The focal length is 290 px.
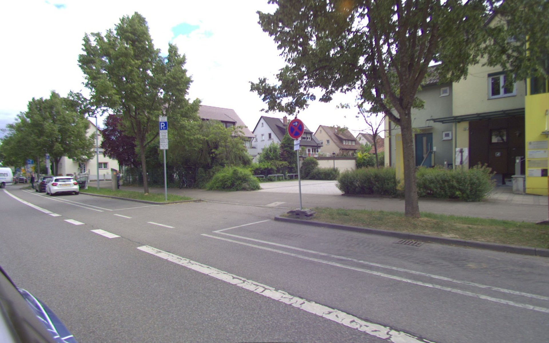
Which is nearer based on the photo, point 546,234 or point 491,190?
point 546,234

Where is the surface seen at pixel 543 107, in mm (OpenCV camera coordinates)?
(10391, -2351, 10849)

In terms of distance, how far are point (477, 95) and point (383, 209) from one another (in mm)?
11828

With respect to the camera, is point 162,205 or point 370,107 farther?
point 162,205

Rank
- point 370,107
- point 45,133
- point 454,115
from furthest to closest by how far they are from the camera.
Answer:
point 45,133
point 454,115
point 370,107

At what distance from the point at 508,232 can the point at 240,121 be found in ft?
146

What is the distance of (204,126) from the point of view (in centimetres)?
2170

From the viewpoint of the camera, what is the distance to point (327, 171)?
26.2 m

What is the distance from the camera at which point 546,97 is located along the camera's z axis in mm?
10798

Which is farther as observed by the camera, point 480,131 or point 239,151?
point 239,151

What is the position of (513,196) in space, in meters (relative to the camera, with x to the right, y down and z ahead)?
(8.62, 0.91, 10.12)

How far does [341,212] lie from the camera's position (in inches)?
340

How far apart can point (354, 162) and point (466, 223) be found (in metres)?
29.6

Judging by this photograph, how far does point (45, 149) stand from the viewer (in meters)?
34.2

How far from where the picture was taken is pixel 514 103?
1459cm

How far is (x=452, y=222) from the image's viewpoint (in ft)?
21.7

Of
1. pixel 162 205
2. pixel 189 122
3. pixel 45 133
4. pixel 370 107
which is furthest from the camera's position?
pixel 45 133

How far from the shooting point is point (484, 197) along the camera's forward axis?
9.65 metres

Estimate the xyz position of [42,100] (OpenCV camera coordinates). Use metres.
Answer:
(-27.88, -8.32, 34.89)

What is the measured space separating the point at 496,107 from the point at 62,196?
28031 millimetres

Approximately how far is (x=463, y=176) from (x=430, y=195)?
4.19ft

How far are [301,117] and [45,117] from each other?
37.7 meters

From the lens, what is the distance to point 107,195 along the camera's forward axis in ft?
64.0
